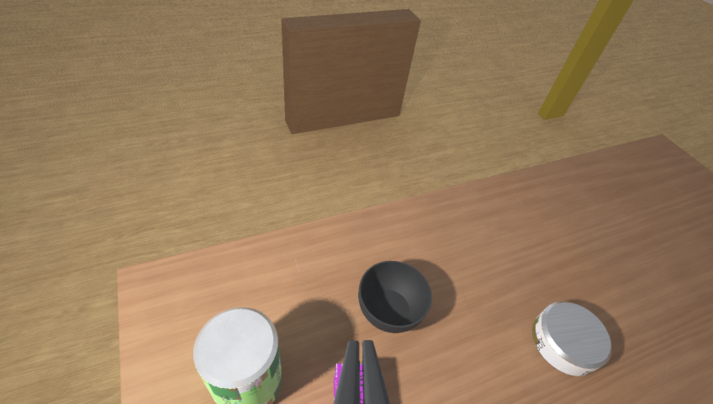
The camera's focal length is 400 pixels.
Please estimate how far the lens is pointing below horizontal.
48 deg
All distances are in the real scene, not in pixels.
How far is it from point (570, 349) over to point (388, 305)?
21.9 cm
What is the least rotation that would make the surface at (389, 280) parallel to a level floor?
55 deg
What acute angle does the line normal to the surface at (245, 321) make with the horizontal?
90 deg
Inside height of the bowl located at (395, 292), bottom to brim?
4.2 cm
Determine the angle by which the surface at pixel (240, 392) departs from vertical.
0 deg
